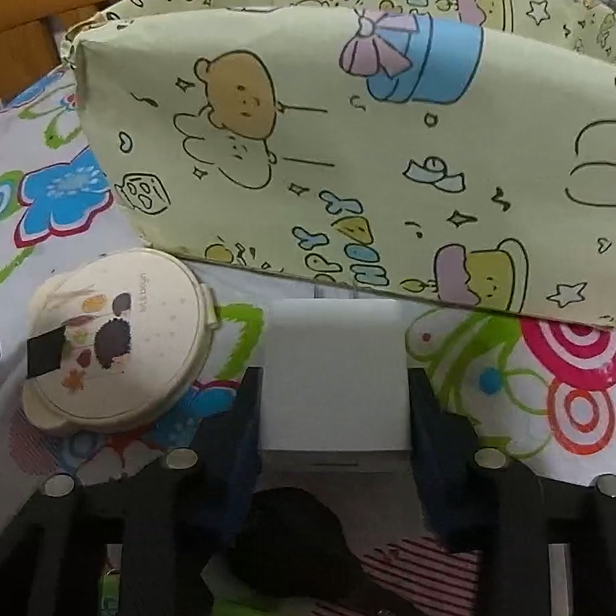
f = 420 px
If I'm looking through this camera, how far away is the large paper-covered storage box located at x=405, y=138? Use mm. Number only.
91

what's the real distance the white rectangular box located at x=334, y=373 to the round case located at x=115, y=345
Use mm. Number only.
77

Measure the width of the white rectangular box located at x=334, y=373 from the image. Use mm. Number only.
37

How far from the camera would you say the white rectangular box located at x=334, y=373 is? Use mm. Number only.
105

